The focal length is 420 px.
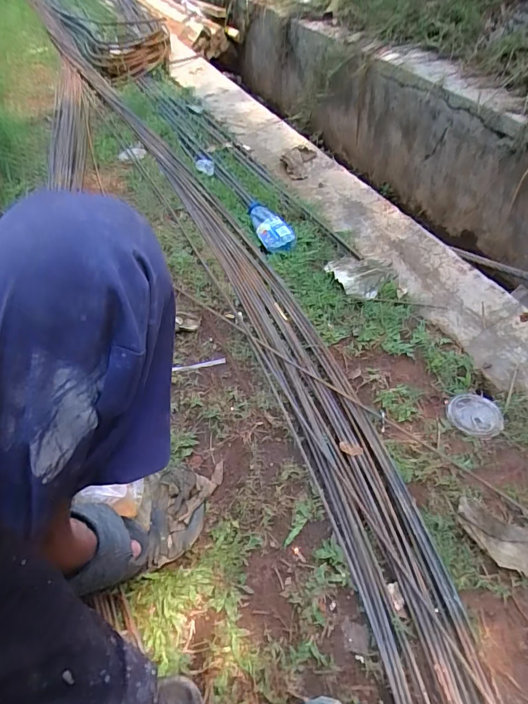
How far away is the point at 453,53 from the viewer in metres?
1.648

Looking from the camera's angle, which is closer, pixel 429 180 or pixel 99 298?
pixel 99 298

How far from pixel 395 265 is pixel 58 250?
2.825ft

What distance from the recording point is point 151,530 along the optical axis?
654 millimetres

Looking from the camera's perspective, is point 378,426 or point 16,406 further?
point 378,426

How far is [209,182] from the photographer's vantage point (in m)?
1.351

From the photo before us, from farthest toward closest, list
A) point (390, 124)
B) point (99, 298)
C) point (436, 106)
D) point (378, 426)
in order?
point (390, 124), point (436, 106), point (378, 426), point (99, 298)

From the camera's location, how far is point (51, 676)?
31.4 centimetres

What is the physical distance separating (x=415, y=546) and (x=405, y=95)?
1940 mm

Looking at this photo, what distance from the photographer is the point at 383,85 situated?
1843mm

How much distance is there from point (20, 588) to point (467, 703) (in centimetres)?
50.1

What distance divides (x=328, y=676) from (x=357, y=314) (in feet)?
2.045

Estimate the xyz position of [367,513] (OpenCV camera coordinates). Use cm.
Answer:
(15.8, 24.6, 63.7)

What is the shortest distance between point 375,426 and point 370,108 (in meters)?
1.911

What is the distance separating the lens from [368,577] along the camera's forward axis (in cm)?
59.3

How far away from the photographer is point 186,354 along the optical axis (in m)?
0.878

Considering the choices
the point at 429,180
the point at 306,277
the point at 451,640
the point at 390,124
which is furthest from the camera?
the point at 390,124

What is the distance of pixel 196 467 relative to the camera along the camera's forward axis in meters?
0.729

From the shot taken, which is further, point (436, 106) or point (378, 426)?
point (436, 106)

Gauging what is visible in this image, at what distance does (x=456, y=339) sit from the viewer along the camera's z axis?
85.1 centimetres

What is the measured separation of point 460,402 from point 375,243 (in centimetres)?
46.7

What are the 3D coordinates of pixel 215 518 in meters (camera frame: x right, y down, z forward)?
(-0.078, 0.266, 0.669)

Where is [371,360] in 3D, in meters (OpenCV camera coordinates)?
(0.214, 0.016, 0.838)
